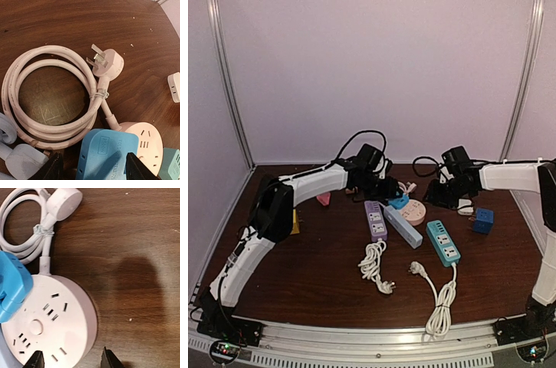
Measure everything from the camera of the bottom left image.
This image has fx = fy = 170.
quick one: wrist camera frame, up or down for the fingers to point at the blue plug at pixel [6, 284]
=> up
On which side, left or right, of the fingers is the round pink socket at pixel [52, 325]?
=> left
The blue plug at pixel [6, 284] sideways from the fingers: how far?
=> 6.0 centimetres to the left
